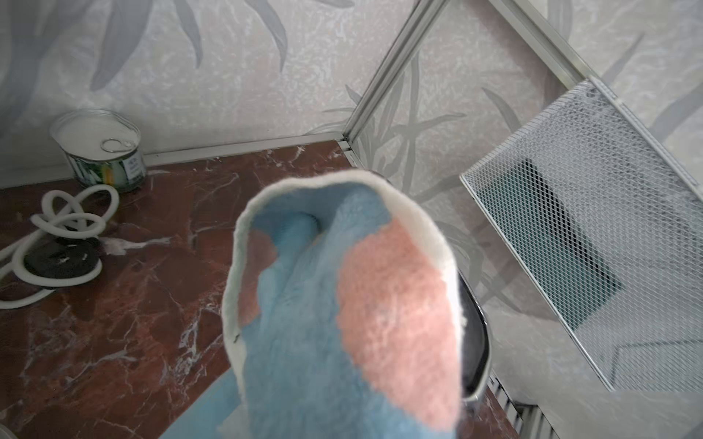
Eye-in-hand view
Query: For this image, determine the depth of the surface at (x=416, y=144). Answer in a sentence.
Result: Seen from the camera, the surface at (x=416, y=144) lies at a depth of 56.4 centimeters.
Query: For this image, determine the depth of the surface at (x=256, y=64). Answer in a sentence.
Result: Seen from the camera, the surface at (x=256, y=64) lies at a depth of 37.8 centimeters.
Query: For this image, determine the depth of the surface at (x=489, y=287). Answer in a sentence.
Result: Seen from the camera, the surface at (x=489, y=287) lies at a depth of 53.4 centimeters.
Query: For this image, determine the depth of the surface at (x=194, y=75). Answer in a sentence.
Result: Seen from the camera, the surface at (x=194, y=75) lies at a depth of 34.0 centimeters.
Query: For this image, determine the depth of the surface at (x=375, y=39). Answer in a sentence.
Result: Seen from the camera, the surface at (x=375, y=39) lies at a depth of 46.7 centimeters.
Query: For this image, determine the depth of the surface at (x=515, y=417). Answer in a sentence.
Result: Seen from the camera, the surface at (x=515, y=417) lies at a depth of 50.0 centimeters.
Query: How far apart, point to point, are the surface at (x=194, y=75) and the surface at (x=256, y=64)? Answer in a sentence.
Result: The actual distance between the surface at (x=194, y=75) and the surface at (x=256, y=64) is close to 8.8 centimeters.
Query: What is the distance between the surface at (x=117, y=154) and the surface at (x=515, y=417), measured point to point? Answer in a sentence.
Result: Going straight from the surface at (x=117, y=154) to the surface at (x=515, y=417) covers 79.0 centimeters.
